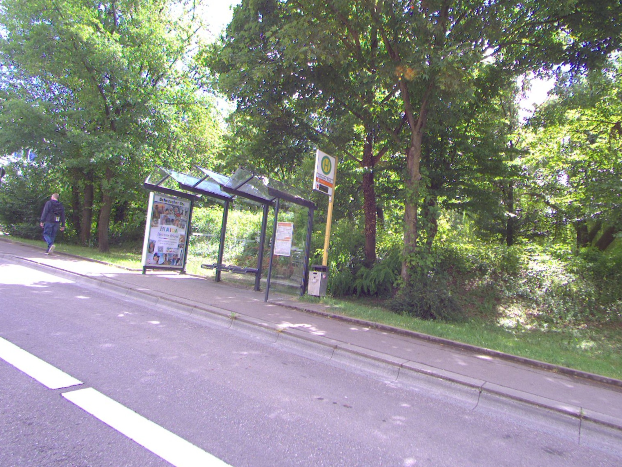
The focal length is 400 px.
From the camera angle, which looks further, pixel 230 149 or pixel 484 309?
pixel 230 149

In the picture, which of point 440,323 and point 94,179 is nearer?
point 440,323

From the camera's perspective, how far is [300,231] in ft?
50.4

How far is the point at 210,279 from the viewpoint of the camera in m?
13.6

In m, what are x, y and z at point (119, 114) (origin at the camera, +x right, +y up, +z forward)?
(-6.92, 4.17, 15.44)

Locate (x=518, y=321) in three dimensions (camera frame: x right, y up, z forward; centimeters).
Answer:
(530, -216, 986)

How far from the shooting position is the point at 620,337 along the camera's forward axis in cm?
860

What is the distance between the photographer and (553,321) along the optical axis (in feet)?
31.9

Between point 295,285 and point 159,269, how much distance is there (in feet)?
13.2

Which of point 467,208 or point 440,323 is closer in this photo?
point 440,323

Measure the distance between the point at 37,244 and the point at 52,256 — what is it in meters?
4.31

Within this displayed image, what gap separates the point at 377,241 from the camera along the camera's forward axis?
16.6m

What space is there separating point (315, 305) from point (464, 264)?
266 inches

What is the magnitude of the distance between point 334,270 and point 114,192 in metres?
9.89

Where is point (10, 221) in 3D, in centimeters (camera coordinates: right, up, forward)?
(-1415, 55, 2033)

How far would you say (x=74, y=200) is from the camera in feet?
69.2

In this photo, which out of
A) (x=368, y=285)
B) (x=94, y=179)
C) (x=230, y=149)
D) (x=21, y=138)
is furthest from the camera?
(x=230, y=149)

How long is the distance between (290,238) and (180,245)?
12.8ft

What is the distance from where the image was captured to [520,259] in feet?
42.6

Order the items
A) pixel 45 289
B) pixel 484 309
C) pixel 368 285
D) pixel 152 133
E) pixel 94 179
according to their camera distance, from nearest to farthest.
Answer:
pixel 45 289, pixel 484 309, pixel 368 285, pixel 152 133, pixel 94 179

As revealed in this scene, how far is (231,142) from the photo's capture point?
3363 cm

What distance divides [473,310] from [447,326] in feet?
8.63

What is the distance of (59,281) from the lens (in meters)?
9.33
